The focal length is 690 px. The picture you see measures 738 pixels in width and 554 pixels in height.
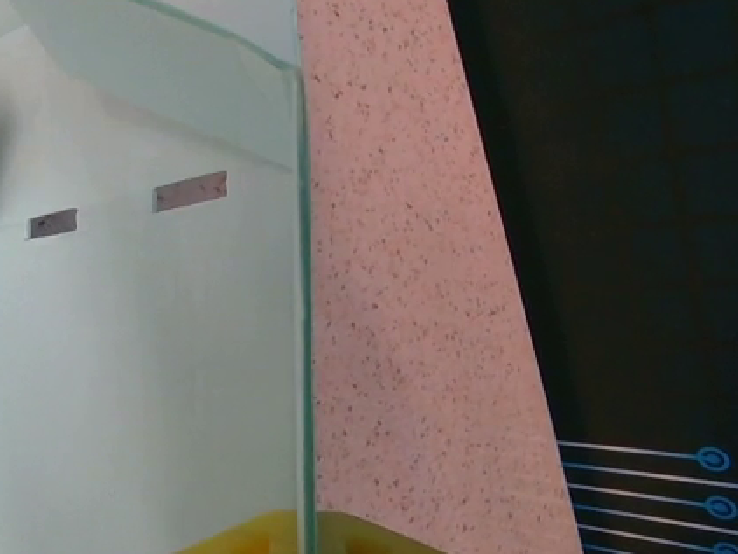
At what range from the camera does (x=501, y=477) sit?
1.331 feet

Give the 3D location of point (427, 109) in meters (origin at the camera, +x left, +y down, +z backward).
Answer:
(-0.029, -0.086, -0.360)

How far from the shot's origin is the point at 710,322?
15.79 inches

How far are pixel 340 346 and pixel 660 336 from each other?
0.222 metres

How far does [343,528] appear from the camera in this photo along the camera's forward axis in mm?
83

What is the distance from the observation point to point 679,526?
18.54 inches

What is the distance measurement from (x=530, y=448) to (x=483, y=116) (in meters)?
0.206

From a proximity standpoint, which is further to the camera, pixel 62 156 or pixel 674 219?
pixel 674 219

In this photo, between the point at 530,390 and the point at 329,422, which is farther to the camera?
the point at 530,390

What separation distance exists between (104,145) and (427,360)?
23.7 centimetres

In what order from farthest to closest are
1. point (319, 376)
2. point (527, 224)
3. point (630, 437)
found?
point (630, 437) > point (527, 224) > point (319, 376)

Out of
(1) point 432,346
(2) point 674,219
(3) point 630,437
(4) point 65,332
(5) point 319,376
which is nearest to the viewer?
(4) point 65,332

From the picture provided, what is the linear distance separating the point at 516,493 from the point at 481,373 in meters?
0.086

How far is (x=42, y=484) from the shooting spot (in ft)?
0.482

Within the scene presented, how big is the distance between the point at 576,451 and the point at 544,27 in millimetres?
284

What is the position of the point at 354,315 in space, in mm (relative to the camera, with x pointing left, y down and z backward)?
(7, 17, -305)

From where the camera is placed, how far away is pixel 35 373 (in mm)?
151

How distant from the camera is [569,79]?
0.384m

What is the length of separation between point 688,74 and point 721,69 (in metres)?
0.014

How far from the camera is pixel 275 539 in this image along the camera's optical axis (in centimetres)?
8.0

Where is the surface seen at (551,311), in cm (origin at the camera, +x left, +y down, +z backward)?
(-11.6, 2.3, -45.2)

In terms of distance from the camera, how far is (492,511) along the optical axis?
39.7cm
